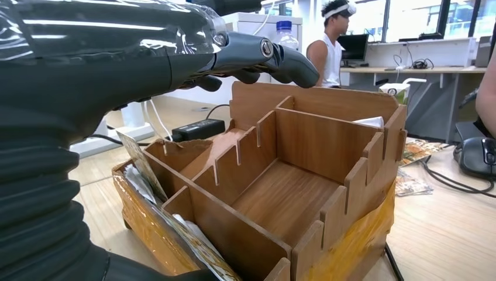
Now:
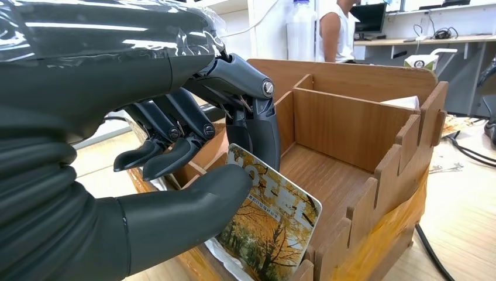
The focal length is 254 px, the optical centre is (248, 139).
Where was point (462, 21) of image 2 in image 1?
[437, 53]
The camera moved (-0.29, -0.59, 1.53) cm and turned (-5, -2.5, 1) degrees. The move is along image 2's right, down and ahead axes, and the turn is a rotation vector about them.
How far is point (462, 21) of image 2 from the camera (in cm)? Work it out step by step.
In image 1: (437, 53)
Lens distortion: small
Without the rotation = (437, 53) rotated by (5, 2.5, -1) degrees = (460, 20)
Disparity in x = 460 - 462 = -2 px, too small to triangulate
Depth ≈ 163.5 cm
